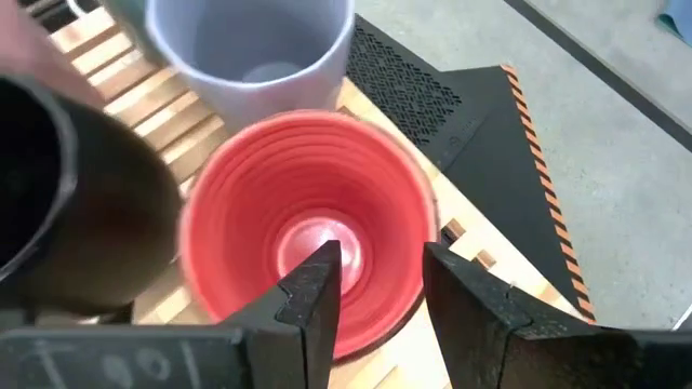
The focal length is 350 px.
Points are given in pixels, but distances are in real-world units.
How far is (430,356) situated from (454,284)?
150mm

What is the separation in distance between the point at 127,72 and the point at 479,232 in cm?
27.7

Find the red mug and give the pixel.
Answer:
[308, 243]

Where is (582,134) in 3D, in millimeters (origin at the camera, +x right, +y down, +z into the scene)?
(824, -225, 1241)

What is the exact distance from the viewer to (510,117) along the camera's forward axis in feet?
2.71

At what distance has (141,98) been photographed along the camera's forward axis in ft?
0.83

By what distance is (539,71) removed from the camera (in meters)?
1.31

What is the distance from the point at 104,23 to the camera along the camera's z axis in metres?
0.27

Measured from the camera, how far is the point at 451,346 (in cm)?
8.4

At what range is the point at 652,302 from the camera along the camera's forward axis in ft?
3.52

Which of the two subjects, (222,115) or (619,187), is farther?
(619,187)

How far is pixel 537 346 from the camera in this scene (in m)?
0.05

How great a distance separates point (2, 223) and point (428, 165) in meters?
0.24

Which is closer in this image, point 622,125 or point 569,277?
point 569,277

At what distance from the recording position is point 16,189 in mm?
177

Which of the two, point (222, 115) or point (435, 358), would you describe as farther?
point (435, 358)

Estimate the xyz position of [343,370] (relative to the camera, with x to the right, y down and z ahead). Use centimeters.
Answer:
(-0.4, 9.9, 20.2)

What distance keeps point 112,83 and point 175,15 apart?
0.13 meters
